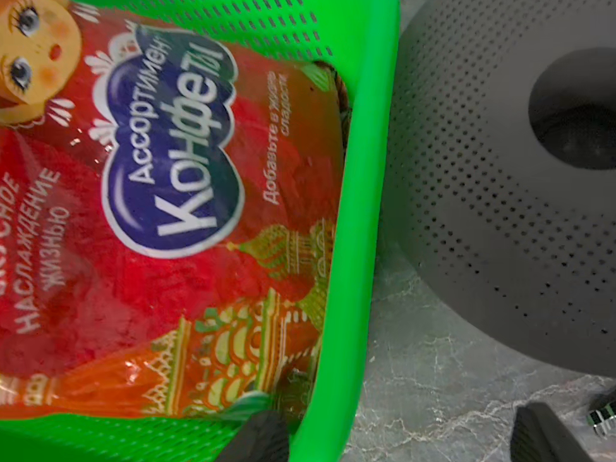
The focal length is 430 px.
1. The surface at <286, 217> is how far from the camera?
Roughly 22.5 centimeters.
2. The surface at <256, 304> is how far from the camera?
Roughly 21.3 centimeters.
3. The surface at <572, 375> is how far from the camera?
Roughly 18.9 centimeters.
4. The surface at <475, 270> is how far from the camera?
Roughly 16.3 centimeters.
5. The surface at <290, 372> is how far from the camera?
Roughly 21.8 centimeters.
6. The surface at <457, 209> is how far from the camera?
Roughly 17.3 centimeters.
